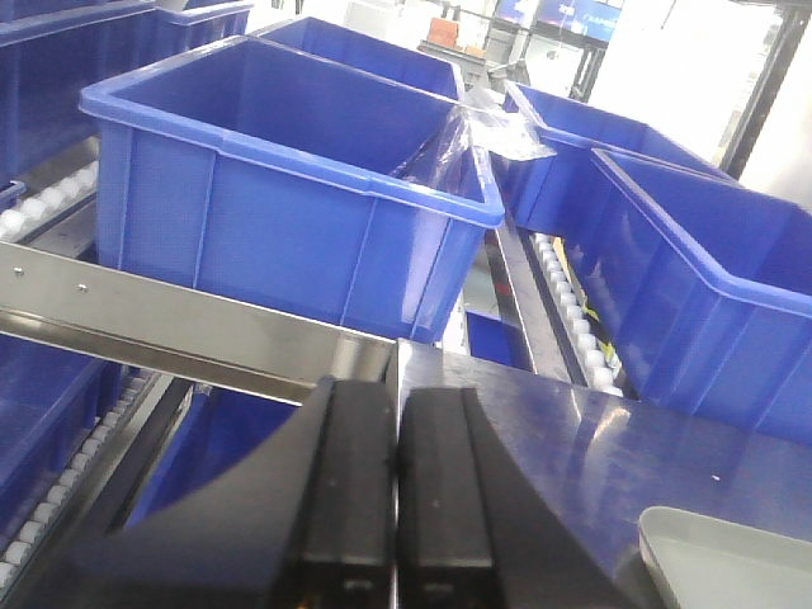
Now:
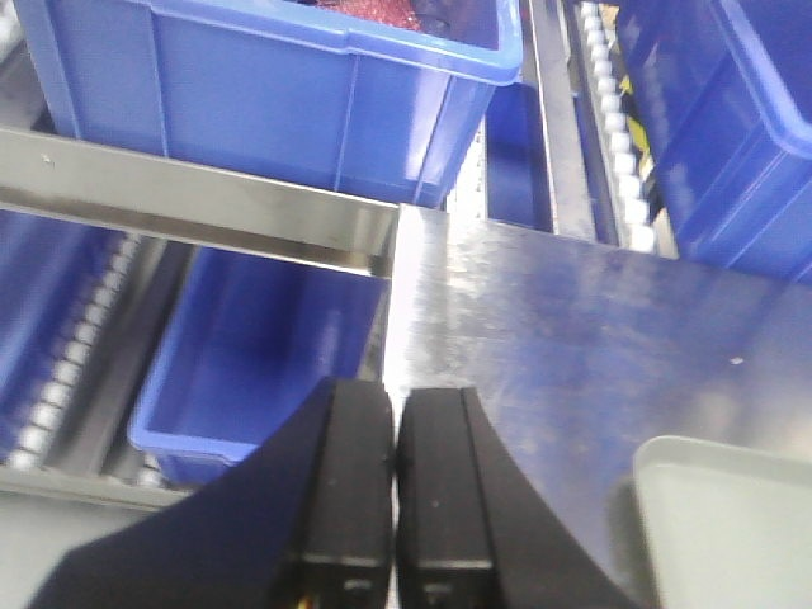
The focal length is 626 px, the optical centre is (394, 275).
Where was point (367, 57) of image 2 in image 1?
[383, 200]
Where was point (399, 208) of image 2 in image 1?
[396, 342]
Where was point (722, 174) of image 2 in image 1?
[673, 329]
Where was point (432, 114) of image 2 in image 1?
[430, 256]
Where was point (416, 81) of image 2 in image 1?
[421, 226]
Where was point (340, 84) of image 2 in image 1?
[358, 224]
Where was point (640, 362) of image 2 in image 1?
[628, 467]
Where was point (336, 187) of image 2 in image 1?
[342, 323]
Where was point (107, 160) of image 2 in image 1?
[138, 289]
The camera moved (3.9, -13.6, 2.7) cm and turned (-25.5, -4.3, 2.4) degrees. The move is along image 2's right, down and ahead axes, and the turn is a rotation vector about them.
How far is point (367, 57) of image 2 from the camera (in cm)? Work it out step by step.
Match in image 1: (383, 200)
Lens distortion: small
Corrected for the turn = (383, 200) rotated by (25.5, 4.3, -2.4) degrees = (423, -122)
Shift in y = -122 - 57 = -179 px
Pixels from centre = -122 - 275 = -397 px
Depth = (focal length * move down - pixels from centre * move ahead) / shift = (626 * (-13.6) - (-397) * 2.7) / (-179) = (-8513.6 - (-1071.9)) / (-179) = -7441.7 / (-179) = 41.6 cm
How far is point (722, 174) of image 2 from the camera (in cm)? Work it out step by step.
Match in image 1: (673, 329)
Lens distortion: small
Corrected for the turn = (673, 329) rotated by (25.5, 4.3, -2.4) degrees = (750, 22)
Shift in y = 22 - 174 = -152 px
Pixels from centre = 22 - 275 = -253 px
Depth = (focal length * move down - pixels from centre * move ahead) / shift = (626 * (-13.6) - (-253) * 2.7) / (-152) = (-8513.6 - (-683.1)) / (-152) = -7830.5 / (-152) = 51.5 cm
